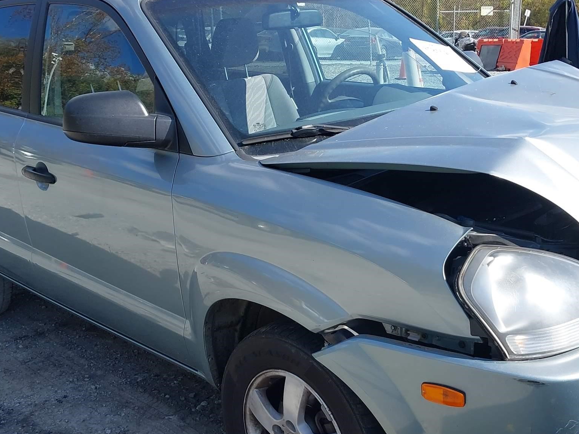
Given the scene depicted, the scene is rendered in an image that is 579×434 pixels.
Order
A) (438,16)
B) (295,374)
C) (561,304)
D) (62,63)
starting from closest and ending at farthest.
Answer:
(561,304) < (295,374) < (62,63) < (438,16)

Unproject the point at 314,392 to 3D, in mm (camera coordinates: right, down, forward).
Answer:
(79, 557, 2348)

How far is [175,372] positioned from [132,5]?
186 cm

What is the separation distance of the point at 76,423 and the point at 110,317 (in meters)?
0.57

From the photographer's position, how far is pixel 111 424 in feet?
11.5

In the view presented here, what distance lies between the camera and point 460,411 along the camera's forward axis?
1977 mm

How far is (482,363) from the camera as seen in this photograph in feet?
6.30

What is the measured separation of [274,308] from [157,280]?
2.39 ft

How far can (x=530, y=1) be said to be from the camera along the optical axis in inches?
1982

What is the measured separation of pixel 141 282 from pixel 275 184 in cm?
87

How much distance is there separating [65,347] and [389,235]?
2.83m

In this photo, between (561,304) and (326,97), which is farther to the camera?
(326,97)

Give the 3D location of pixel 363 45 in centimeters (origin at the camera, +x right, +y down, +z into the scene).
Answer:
(35, -81, 358)

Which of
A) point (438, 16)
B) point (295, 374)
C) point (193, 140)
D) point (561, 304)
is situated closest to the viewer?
point (561, 304)

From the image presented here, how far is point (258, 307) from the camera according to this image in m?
2.72

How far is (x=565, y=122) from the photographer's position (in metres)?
2.56

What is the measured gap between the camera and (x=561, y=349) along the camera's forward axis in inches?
76.9

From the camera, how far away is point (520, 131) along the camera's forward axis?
2424 mm

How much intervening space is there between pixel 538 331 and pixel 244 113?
144 centimetres

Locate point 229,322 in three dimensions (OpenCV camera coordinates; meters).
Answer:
(-0.22, 0.39, 2.79)

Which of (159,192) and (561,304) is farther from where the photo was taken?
(159,192)

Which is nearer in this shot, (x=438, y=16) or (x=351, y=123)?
(x=351, y=123)

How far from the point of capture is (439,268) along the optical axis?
2.00 m
